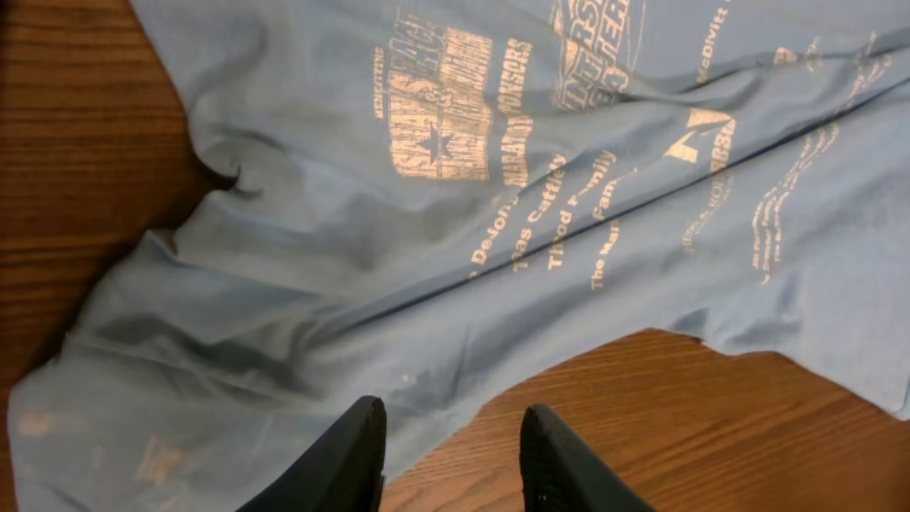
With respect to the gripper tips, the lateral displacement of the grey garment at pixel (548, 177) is 5.0 cm right.
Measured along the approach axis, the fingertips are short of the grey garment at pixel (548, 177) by 17.5 cm.
